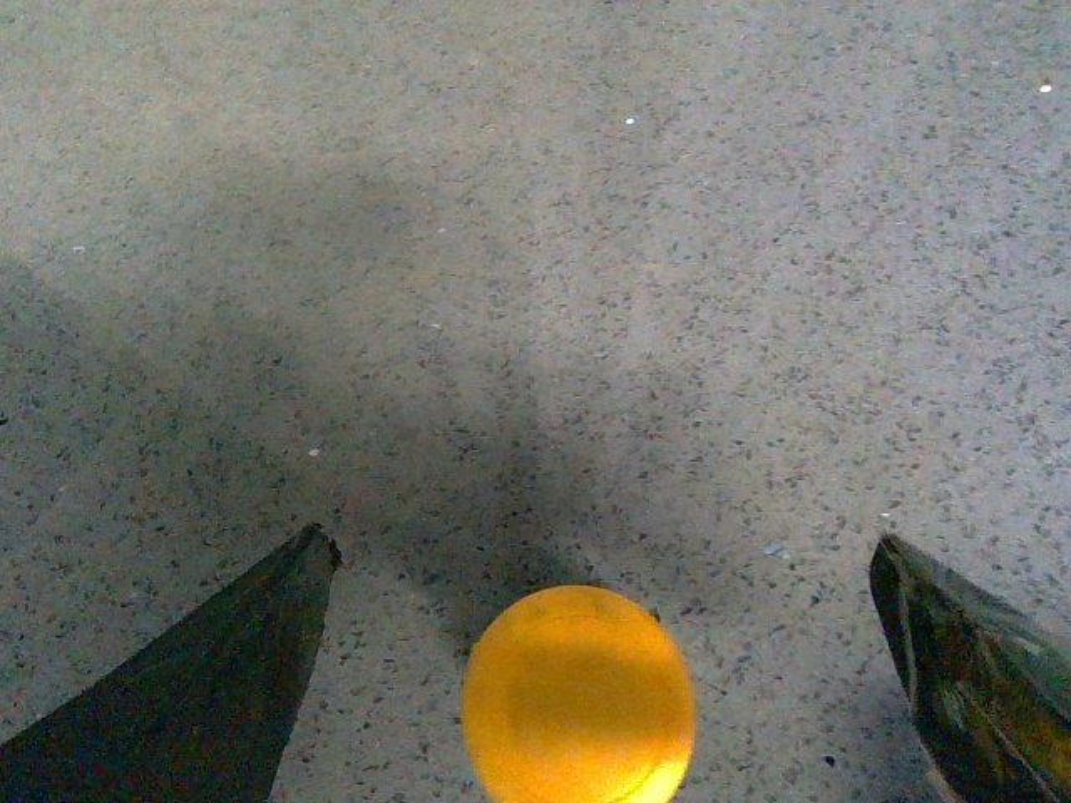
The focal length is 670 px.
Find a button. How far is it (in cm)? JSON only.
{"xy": [578, 696], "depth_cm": 10.4}
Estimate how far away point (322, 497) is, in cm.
20.4
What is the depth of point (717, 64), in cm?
27.9
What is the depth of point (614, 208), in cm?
24.7
